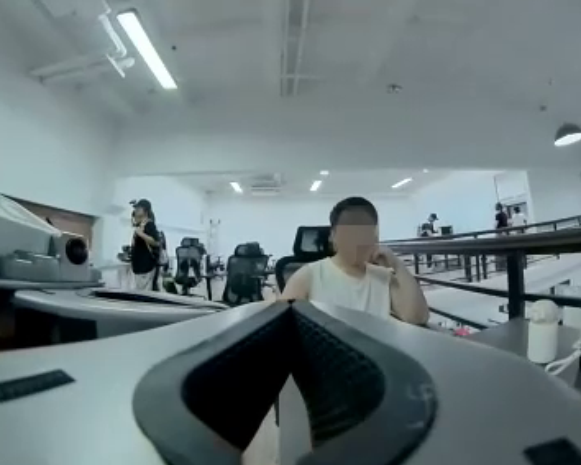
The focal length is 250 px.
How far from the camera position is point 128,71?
8.312 ft

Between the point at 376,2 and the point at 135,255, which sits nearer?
the point at 376,2

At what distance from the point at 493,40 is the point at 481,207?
326.8 centimetres

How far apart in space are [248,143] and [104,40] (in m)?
2.370

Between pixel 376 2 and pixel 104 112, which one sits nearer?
pixel 376 2

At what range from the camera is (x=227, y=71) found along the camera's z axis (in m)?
2.964

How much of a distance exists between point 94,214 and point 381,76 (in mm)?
4908

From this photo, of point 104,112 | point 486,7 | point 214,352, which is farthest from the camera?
point 104,112

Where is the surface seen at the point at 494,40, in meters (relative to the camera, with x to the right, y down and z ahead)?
(2.786, -2.431, 2.098)

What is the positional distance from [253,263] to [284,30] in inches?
109.66

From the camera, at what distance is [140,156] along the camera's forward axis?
3587 mm

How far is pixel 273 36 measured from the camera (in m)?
2.345

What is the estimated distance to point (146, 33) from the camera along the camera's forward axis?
61.91 inches

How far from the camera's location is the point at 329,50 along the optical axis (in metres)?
2.671

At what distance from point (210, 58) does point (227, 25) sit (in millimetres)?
613

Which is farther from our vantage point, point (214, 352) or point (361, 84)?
point (361, 84)

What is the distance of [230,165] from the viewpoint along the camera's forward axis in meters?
3.606

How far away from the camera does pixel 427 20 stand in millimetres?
2027

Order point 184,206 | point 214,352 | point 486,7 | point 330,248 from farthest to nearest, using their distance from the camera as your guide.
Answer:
point 184,206 > point 486,7 > point 330,248 > point 214,352

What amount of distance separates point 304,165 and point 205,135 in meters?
1.619

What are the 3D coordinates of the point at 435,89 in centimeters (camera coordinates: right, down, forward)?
(249.3, -233.1, 337.3)

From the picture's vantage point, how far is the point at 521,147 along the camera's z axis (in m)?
3.489

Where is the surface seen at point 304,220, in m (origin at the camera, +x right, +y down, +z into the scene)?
(0.249, -0.201, 4.427)
